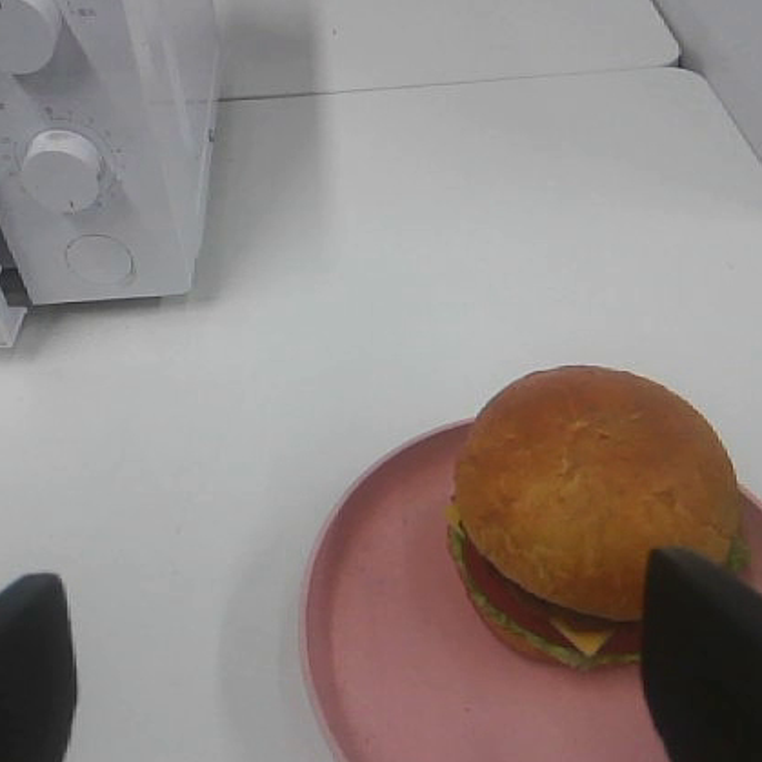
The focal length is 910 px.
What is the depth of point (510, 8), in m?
0.772
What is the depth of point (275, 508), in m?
0.430
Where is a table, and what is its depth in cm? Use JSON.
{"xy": [310, 346], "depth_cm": 50.5}
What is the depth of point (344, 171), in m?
0.619
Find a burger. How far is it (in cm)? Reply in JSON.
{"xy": [590, 501], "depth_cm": 30.8}
